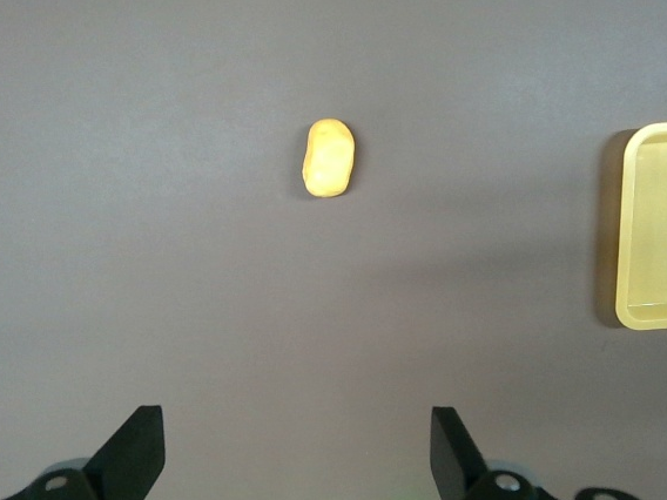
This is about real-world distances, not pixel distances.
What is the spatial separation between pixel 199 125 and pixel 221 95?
0.151 ft

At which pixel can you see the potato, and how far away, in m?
[329,159], 0.526 m

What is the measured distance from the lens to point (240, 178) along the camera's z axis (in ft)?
1.927

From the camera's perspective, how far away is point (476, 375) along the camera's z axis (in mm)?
624

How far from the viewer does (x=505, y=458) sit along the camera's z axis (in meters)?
0.642

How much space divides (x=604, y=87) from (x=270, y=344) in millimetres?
535

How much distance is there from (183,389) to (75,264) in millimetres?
225

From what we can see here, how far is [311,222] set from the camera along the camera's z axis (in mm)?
595

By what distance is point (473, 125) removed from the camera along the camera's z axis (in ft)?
1.885

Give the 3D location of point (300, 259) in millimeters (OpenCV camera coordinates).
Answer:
(-44, 14, 602)

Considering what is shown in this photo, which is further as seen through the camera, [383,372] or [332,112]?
[383,372]

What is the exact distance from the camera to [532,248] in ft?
1.959

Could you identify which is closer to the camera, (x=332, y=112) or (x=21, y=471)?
(x=332, y=112)

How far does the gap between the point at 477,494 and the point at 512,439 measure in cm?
61.6

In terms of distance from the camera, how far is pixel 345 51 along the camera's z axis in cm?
56.3

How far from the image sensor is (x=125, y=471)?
11.9cm

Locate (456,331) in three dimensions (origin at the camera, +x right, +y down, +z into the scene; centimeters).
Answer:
(16.6, 11.1, 61.5)

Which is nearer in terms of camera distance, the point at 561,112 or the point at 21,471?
the point at 561,112
